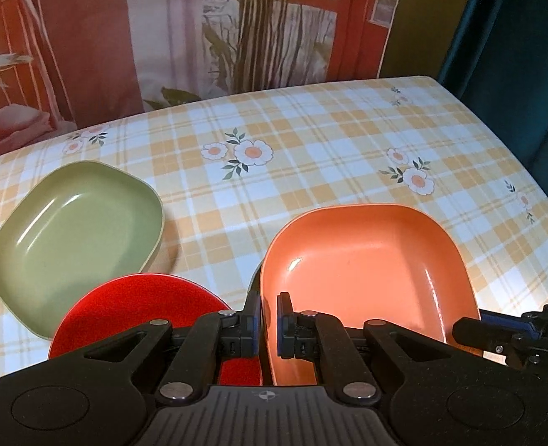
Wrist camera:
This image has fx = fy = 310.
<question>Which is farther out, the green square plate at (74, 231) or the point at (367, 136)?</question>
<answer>point at (367, 136)</answer>
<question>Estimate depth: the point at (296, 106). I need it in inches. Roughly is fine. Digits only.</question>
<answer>14</answer>
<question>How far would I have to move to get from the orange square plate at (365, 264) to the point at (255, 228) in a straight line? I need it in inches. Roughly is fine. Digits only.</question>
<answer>4</answer>
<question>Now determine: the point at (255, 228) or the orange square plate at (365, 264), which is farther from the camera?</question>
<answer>point at (255, 228)</answer>
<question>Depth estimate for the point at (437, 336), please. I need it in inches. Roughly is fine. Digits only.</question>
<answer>7</answer>
